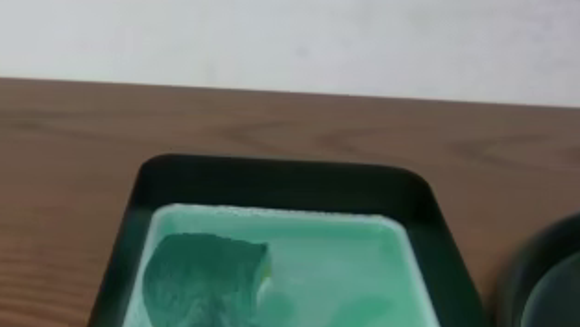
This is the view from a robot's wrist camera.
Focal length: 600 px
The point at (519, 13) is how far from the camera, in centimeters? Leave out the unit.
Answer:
58.8
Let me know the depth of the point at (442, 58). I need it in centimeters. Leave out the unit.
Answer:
60.4
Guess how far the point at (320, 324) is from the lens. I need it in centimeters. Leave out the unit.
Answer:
33.3
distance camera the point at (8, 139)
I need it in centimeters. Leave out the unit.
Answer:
48.4
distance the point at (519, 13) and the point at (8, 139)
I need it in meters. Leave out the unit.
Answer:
0.468
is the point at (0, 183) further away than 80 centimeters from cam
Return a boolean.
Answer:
false
